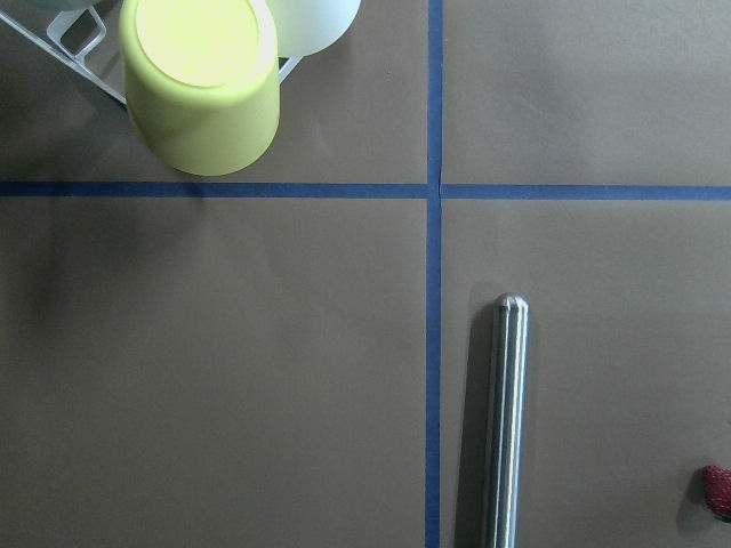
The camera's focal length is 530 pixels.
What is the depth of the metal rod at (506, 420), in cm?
33.6
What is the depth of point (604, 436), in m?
0.362
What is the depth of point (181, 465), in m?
0.354
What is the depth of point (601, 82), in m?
0.355
